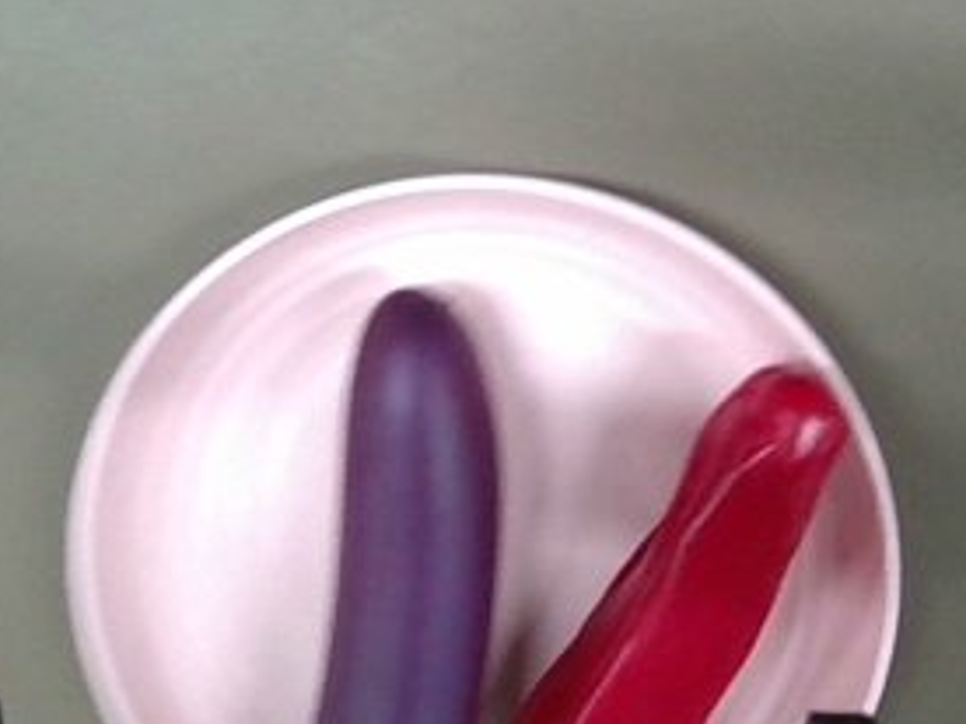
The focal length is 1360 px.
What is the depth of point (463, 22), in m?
0.325
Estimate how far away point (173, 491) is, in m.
0.341
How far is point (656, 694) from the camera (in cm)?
30.9
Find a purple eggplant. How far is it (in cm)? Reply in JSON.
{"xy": [414, 603], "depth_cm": 30.2}
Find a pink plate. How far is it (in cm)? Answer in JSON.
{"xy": [614, 323], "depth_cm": 32.6}
